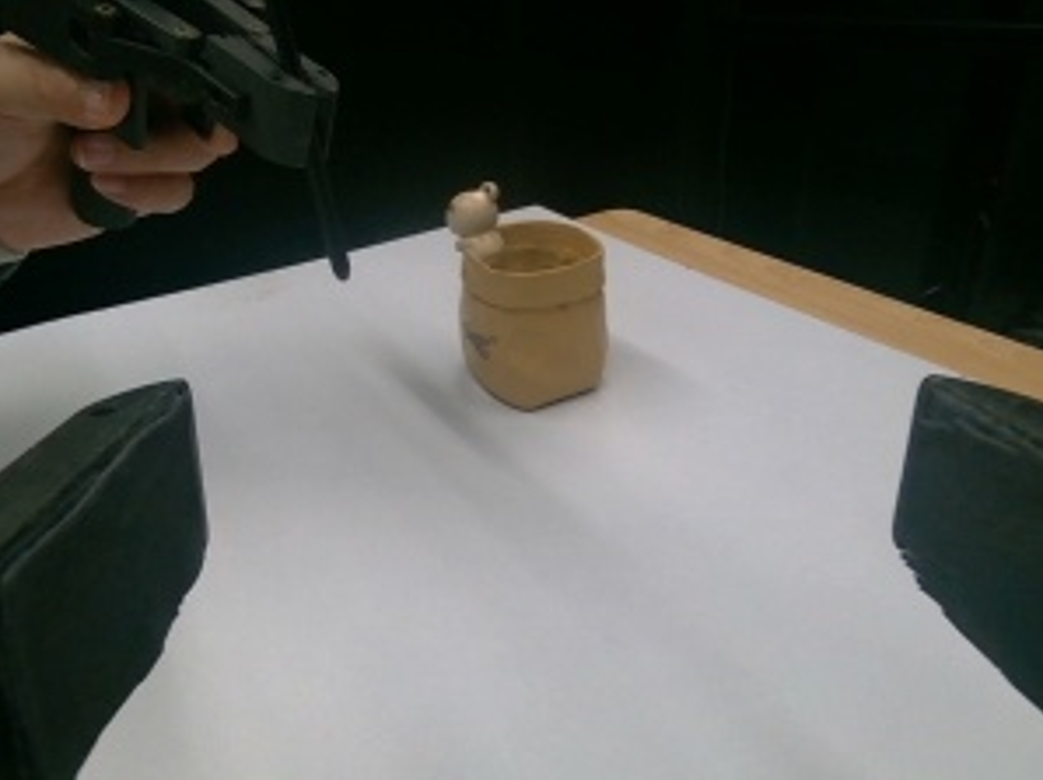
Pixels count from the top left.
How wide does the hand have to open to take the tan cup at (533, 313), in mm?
Around 71mm, I'd say.
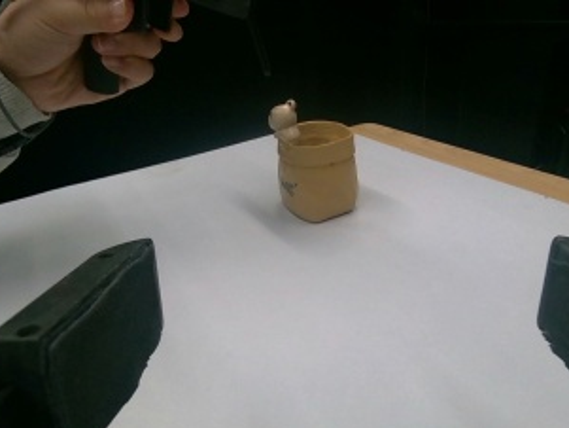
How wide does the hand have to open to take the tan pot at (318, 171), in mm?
Around 70mm, I'd say.
